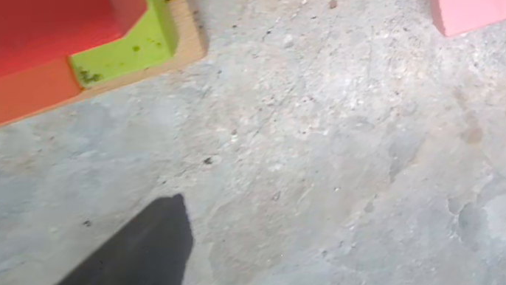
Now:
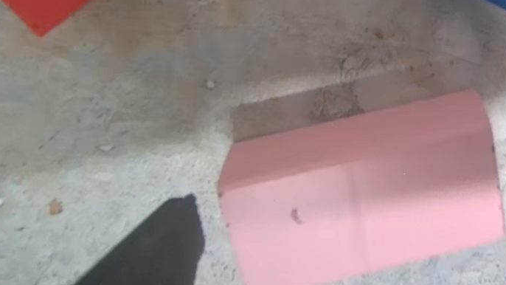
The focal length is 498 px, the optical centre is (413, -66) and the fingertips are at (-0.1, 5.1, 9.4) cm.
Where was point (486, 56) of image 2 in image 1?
out of view
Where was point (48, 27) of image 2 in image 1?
out of view
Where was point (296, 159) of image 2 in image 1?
out of view
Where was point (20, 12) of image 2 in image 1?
out of view
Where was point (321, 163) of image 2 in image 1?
out of view
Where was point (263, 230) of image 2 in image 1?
out of view
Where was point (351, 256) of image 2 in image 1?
[494, 9]
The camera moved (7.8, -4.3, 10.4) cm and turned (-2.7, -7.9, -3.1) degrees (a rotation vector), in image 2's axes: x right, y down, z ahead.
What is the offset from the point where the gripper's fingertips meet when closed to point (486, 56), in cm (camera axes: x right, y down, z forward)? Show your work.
Same point in image 1: out of view, so can't triangulate
Estimated depth ≈ 12.0 cm
Right of the camera ≈ 1.8 cm
Down from the camera ≈ 2.7 cm
Offset = (right, down, depth) - fingertips = (1.8, 2.7, 12.0) - (-0.1, 5.1, 9.4) = (1.9, -2.4, 2.6) cm
Between the fingers? no
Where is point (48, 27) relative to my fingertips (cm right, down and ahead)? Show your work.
Same point in image 1: out of view, so can't triangulate
Estimated depth ≈ 9.2 cm
Right of the camera = (x - centre x) · depth / focal length = (48 - 413) · 9.2 / 498 = -6.7 cm
Down from the camera = (y - centre y) · depth / focal length = (27 - (-66)) · 9.2 / 498 = 1.7 cm
Offset = (right, down, depth) - fingertips = (-6.7, 1.7, 9.2) - (-0.1, 5.1, 9.4) = (-6.6, -3.4, -0.2) cm
Between the fingers? no
